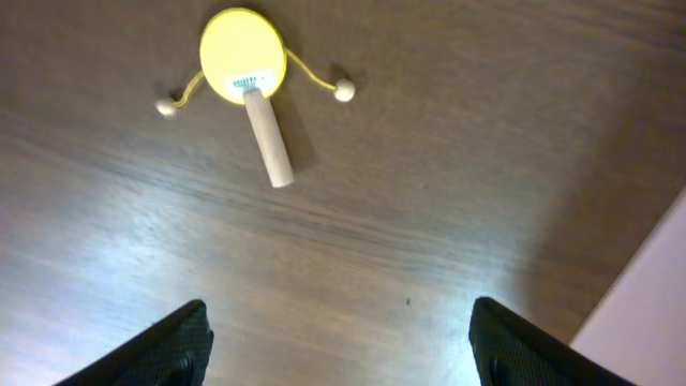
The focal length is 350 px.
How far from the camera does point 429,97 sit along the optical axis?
0.198 meters

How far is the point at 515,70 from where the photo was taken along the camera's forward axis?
186 millimetres

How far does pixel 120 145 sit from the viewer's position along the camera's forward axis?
240 mm

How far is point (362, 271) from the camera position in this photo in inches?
9.95

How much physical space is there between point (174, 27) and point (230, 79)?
0.048 m

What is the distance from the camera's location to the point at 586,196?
208 millimetres

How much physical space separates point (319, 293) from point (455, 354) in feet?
0.383

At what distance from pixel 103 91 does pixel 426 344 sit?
0.961ft

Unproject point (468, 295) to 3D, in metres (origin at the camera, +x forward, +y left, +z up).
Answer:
(0.248, -0.089, -0.072)

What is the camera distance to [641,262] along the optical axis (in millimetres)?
217

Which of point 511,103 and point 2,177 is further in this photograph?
point 2,177

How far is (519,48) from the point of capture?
18.2cm

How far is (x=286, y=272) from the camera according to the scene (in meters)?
0.263

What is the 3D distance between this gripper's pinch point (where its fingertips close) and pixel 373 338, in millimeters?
200

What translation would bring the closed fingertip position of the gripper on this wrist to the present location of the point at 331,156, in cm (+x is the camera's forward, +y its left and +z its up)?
(12.6, 0.7, 5.8)

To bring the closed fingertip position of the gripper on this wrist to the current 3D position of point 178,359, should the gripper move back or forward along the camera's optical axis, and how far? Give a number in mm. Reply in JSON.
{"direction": "back", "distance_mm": 17}

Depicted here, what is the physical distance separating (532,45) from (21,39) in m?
0.308

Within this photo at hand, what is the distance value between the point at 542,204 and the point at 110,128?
288mm

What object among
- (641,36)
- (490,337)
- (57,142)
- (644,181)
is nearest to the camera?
(490,337)

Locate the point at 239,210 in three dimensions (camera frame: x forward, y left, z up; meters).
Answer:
(0.247, 0.075, -0.012)

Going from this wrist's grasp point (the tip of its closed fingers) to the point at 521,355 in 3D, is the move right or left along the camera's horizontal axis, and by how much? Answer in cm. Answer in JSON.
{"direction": "right", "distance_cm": 3.7}

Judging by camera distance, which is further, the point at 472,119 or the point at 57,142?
the point at 57,142

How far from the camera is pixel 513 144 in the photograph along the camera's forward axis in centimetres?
20.2

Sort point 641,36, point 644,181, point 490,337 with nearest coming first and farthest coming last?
point 490,337
point 641,36
point 644,181

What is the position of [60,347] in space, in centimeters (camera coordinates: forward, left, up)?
(33.8, 27.9, -15.1)

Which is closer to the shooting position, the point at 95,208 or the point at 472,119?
the point at 472,119

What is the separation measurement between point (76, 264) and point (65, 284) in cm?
2.9
